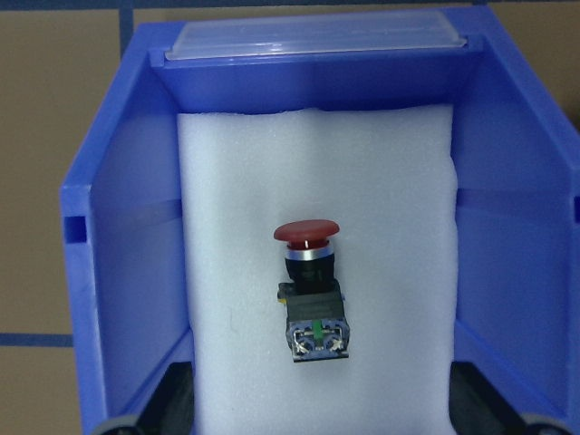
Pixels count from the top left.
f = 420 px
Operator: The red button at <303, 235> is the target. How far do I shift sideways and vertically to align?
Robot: 0.3 in left, 1.6 in up
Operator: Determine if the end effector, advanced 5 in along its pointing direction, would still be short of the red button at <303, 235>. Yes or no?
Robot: no
